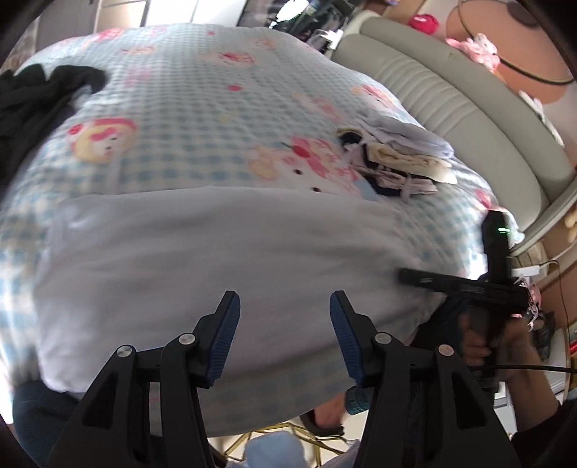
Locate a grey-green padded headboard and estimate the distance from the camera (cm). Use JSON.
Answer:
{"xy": [450, 101], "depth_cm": 56.7}

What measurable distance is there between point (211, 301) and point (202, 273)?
0.02 m

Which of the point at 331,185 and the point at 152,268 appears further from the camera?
the point at 331,185

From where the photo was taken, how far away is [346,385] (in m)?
0.19

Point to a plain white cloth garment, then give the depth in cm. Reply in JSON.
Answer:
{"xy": [216, 259], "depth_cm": 16.2}

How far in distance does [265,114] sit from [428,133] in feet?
1.06

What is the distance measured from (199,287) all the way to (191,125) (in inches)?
10.17

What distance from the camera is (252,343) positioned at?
0.507 feet

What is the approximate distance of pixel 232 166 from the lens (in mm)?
262

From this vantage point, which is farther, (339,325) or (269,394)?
(269,394)

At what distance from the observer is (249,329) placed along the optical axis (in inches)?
6.13

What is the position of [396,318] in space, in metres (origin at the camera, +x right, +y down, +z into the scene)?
(0.132, 0.092, 0.222)

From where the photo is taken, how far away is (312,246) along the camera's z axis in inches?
7.66

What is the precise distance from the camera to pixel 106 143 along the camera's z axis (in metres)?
0.21

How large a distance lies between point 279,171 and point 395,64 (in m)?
1.05

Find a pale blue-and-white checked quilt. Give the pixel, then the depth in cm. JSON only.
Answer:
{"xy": [202, 108], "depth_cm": 32.1}

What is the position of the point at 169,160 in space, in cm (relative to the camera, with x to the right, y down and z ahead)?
(-13.7, -9.6, 23.2)

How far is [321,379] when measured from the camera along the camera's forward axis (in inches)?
6.87

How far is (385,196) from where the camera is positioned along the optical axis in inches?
14.42

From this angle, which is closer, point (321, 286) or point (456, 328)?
point (321, 286)
